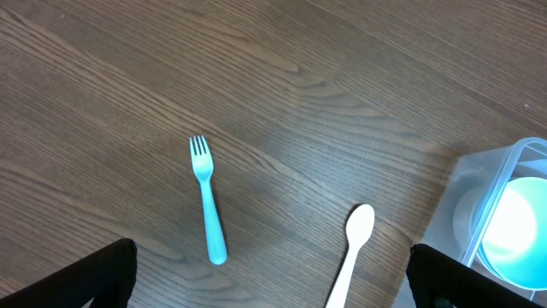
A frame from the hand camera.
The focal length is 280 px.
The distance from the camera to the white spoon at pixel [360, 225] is 34.7 centimetres.
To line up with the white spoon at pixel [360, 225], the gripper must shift right.
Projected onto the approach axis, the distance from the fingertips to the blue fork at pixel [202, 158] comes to 23.6 centimetres.
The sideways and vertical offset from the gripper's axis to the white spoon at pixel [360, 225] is 10.8 centimetres right and 16.0 centimetres down.
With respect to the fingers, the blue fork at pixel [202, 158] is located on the left.
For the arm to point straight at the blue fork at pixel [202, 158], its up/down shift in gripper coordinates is 8.4 centimetres down.
